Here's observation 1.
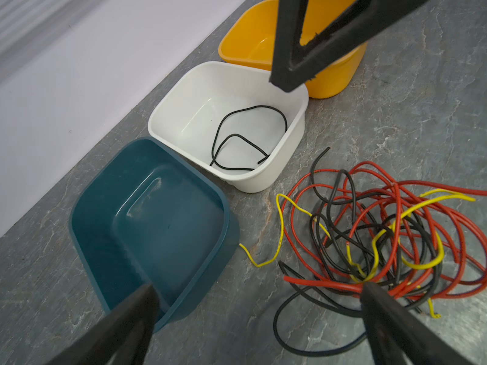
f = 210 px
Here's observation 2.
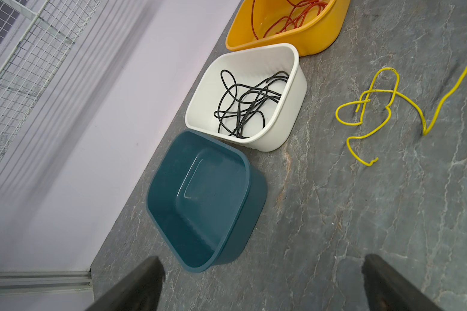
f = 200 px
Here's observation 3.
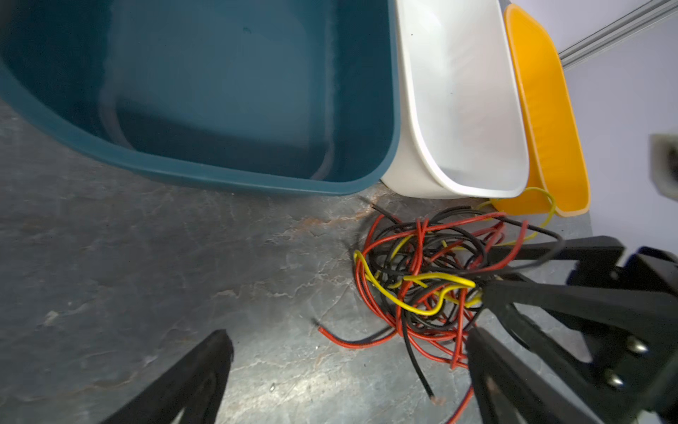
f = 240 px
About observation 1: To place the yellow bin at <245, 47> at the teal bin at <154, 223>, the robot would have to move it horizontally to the left in the image.
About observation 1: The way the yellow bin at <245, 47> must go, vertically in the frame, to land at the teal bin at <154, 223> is down.
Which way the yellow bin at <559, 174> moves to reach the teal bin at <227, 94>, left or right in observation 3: left.
